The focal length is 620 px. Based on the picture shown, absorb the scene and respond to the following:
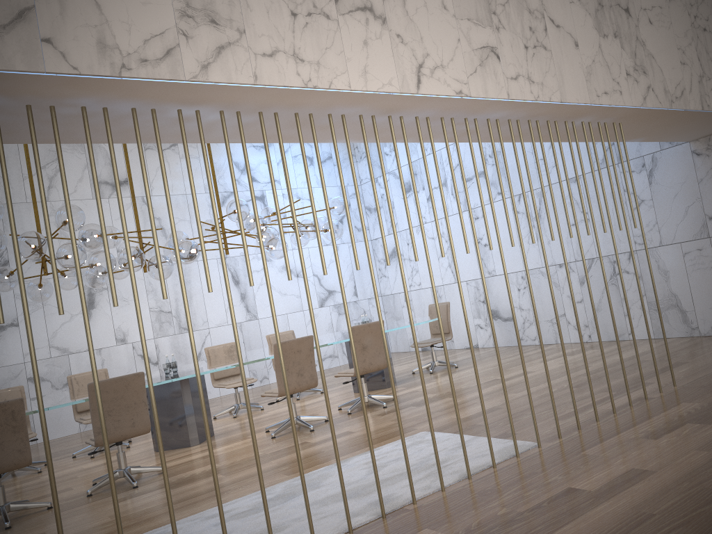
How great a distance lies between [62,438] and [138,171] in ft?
15.1

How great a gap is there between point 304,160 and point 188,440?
14.5 ft

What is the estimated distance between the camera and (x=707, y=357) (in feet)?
21.7

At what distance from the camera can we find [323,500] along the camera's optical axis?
410 centimetres

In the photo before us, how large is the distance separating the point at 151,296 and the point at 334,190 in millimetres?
4546

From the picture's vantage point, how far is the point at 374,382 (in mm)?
8566

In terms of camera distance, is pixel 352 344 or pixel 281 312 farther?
pixel 281 312

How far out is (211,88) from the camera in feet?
10.5

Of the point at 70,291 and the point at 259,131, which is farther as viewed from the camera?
the point at 70,291

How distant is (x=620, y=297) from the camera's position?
891 cm

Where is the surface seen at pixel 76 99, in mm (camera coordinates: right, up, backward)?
(-1370, 819, -3018)

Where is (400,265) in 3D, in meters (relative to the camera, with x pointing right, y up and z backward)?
(0.28, 0.01, -3.97)

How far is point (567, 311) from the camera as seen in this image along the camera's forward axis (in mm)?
9665

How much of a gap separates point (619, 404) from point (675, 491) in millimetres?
2137

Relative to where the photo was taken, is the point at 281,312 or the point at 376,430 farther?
the point at 281,312

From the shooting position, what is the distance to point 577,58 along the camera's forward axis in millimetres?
4961

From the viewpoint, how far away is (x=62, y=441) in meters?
9.21

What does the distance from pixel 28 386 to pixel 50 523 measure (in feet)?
17.5

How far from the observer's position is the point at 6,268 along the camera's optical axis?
6797 millimetres

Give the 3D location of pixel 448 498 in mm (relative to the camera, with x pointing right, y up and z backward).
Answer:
(560, -1409, -3748)

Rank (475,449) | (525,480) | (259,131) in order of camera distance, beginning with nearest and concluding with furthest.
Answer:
(525,480)
(259,131)
(475,449)

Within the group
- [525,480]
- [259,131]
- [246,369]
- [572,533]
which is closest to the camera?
[572,533]

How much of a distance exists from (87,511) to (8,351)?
5.44 m
